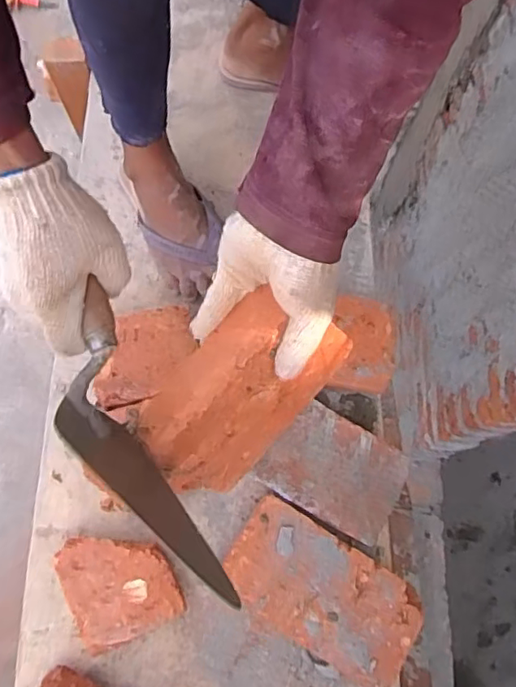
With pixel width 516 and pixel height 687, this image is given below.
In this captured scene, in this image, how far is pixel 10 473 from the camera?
1.835m

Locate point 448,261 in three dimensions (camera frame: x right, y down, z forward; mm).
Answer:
(428, -187, 1306)

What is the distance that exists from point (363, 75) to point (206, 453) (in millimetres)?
293

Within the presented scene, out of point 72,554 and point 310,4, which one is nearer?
point 310,4

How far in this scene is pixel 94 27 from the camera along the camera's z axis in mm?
495

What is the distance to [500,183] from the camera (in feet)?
3.430

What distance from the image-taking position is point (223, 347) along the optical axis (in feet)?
1.429

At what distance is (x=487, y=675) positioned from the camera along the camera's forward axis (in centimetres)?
173.2

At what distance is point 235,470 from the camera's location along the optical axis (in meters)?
0.493

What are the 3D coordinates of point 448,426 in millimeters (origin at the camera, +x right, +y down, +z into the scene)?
(415, 179, 1285)

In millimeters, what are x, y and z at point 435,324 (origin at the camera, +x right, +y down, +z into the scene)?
(423, -47, 1394)

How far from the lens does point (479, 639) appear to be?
1.759m

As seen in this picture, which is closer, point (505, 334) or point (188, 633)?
point (188, 633)

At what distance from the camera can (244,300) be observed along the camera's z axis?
0.441 meters

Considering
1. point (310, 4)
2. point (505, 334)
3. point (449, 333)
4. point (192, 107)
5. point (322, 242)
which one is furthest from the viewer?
point (449, 333)

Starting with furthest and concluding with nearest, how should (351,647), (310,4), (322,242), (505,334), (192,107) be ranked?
(505,334) > (192,107) > (351,647) > (322,242) > (310,4)

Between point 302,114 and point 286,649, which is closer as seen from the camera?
point 302,114

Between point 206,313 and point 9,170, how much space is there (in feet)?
0.538

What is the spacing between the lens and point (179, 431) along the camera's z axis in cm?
42.8

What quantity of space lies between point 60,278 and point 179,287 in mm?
349

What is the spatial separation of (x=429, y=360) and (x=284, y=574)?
0.923 metres

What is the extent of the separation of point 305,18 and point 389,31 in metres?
0.050

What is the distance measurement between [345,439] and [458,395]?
660mm
